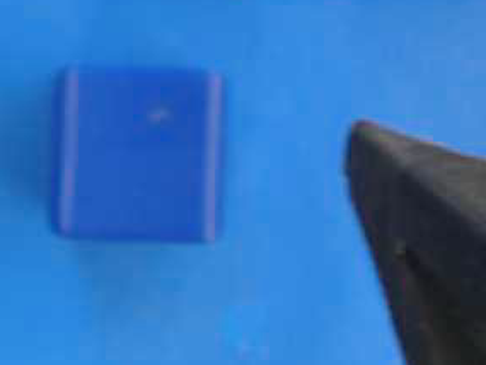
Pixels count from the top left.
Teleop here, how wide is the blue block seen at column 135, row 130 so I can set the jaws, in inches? 1.5 in
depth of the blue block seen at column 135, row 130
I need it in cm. 25.6 cm
